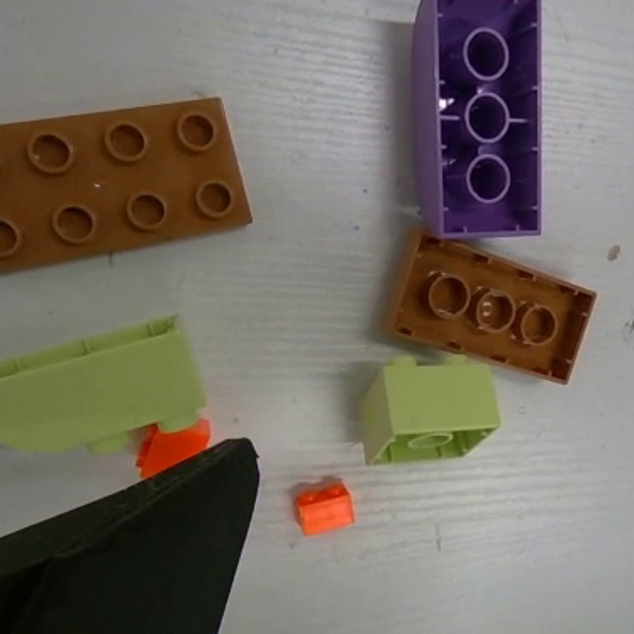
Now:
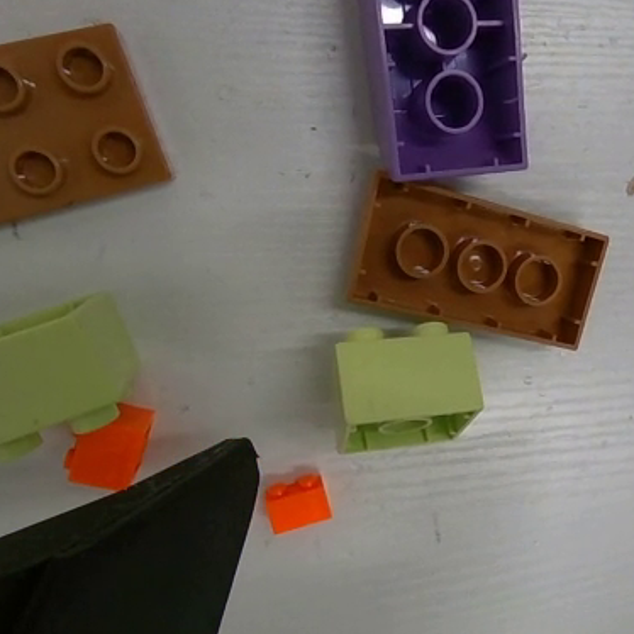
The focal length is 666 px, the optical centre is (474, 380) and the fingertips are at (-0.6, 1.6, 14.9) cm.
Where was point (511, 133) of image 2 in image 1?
[529, 206]
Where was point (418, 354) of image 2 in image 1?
[449, 379]
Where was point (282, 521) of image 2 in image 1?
[310, 525]
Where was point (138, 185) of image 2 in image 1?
[225, 227]
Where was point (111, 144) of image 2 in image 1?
[209, 193]
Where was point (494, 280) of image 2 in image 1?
[503, 323]
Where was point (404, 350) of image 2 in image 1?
[438, 375]
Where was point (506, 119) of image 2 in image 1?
[524, 195]
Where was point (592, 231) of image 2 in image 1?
[583, 287]
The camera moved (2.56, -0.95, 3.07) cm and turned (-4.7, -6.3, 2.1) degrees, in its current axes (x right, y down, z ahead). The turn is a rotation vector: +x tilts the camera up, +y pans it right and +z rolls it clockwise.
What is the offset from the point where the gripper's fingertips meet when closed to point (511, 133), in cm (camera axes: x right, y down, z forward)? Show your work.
Same point in image 1: (529, 206)
Lens distortion: small
With the camera's turn undone = (529, 206) rotated by (4.7, 6.3, -2.1) degrees = (598, 140)
Parallax in x = 598 − 511 = 87 px
Pixels from centre = 598 − 474 = 124 px
Depth = (focal length × move right − pixels from centre × move ahead) / parallax = (666 × 2.56 − 124 × 3.07) / 87 = (1704.96 − 380.68) / 87 = 1324.28 / 87 = 15.2 cm
Right of the camera = (x − centre x) × depth / focal length = (511 − 474) × 15.2 / 666 = 0.8 cm
Down from the camera = (y − centre y) × depth / focal length = (133 − 380) × 15.2 / 666 = -5.6 cm
From the fingertips = (right, down, depth) − fingertips = (0.8, -5.6, 15.2) − (-0.6, 1.6, 14.9) = (1.4, -7.2, 0.3) cm
Between the fingers? no
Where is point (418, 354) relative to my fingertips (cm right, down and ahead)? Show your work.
Same point in image 1: (449, 379)
Lens distortion: small
With the camera's turn undone = (449, 379) rotated by (4.7, 6.3, -2.1) degrees = (521, 324)
Parallax in x = 521 − 418 = 103 px
Pixels from centre = 521 − 474 = 47 px
Depth = (focal length × move right − pixels from centre × move ahead) / parallax = (666 × 2.56 − 47 × 3.07) / 103 = (1704.96 − 144.29) / 103 = 1560.67 / 103 = 15.2 cm
Right of the camera = (x − centre x) × depth / focal length = (418 − 474) × 15.2 / 666 = -1.3 cm
Down from the camera = (y − centre y) × depth / focal length = (354 − 380) × 15.2 / 666 = -0.6 cm
From the fingertips = (right, down, depth) − fingertips = (-1.3, -0.6, 15.2) − (-0.6, 1.6, 14.9) = (-0.7, -2.2, 0.3) cm
Between the fingers? no
